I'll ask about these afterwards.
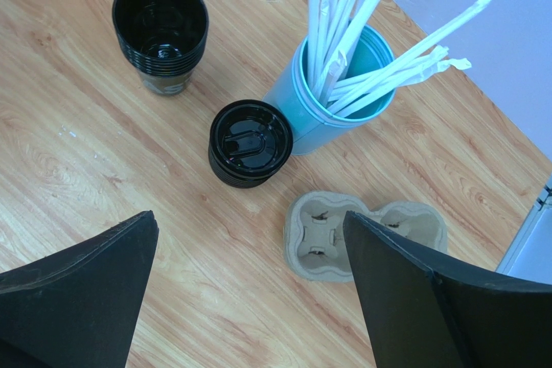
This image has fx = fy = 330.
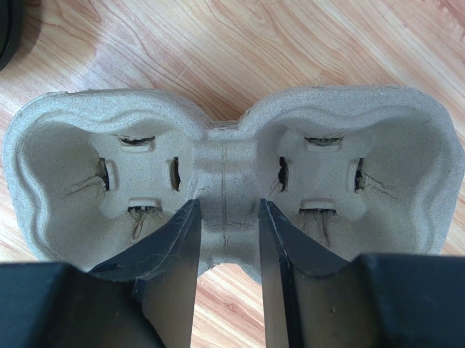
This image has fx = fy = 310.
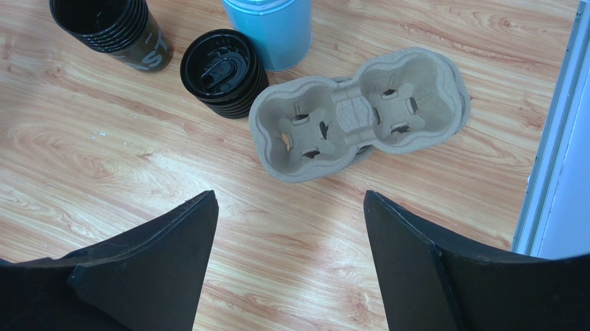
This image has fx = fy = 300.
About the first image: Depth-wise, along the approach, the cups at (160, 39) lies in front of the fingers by 283 mm.
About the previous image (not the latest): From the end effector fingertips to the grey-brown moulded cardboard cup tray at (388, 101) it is 85 mm.
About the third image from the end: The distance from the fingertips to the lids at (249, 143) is 227 mm.
